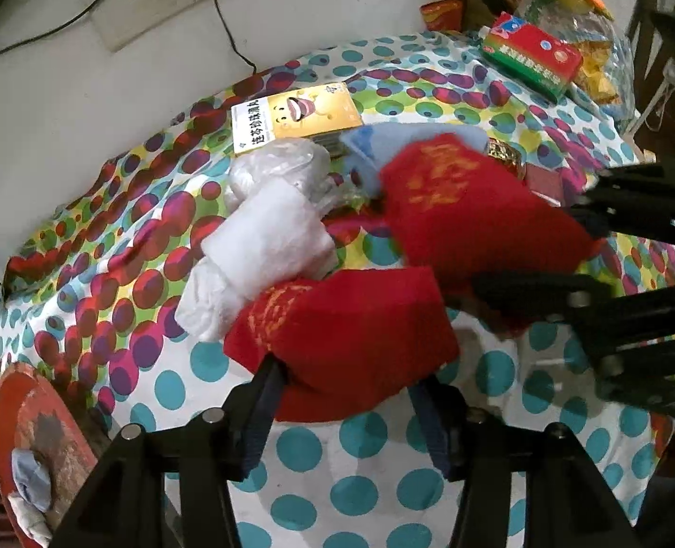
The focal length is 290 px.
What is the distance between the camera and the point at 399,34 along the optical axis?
0.28m

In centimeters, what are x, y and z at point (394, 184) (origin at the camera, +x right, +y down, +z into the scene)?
(2.5, -4.0, 12.3)

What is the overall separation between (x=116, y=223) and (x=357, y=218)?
0.692 ft

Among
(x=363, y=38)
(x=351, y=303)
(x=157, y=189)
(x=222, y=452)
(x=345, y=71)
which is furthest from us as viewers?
(x=363, y=38)

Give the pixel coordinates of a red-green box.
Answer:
[531, 54]

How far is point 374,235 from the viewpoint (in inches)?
6.71

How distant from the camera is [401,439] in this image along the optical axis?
0.415 ft

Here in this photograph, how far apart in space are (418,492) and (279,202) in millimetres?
153

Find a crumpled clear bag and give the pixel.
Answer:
[278, 166]

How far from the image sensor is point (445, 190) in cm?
10.6

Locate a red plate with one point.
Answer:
[31, 433]

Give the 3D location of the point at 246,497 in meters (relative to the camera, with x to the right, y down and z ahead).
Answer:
(-0.050, 0.121, 0.119)

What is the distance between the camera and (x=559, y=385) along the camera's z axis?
123 millimetres

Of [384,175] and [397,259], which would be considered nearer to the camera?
[384,175]

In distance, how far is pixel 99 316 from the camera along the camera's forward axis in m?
0.17

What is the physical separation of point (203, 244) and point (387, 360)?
0.09 meters

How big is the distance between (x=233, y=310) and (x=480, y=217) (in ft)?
0.34

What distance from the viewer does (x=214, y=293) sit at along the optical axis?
11.1 cm

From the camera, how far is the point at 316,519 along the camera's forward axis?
113 millimetres

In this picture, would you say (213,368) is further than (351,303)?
Yes

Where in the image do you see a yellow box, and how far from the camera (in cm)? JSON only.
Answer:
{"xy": [297, 116], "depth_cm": 17.3}

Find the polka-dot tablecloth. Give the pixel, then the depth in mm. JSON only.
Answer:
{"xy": [374, 471], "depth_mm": 121}

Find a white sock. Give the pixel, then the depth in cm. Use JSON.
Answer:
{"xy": [264, 237], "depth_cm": 11.2}
